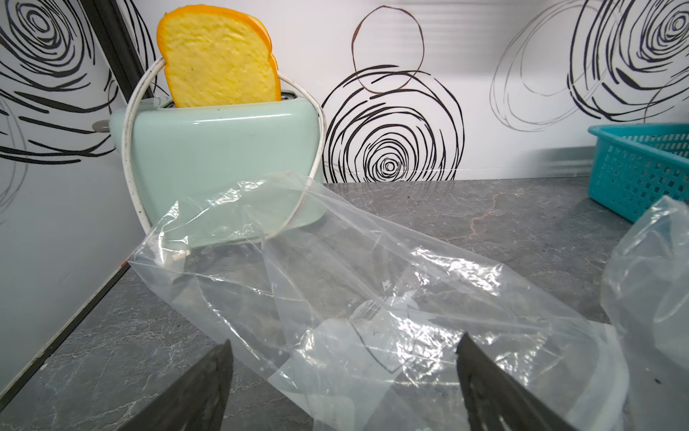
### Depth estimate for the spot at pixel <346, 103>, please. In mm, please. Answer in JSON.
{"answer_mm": 442}

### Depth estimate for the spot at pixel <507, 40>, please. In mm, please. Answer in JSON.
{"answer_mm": 401}

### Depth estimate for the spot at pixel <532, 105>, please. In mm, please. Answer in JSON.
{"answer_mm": 458}

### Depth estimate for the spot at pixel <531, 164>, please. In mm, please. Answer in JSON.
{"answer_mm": 519}

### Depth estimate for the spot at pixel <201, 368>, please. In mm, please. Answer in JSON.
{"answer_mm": 78}

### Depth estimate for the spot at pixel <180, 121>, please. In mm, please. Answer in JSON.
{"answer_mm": 240}

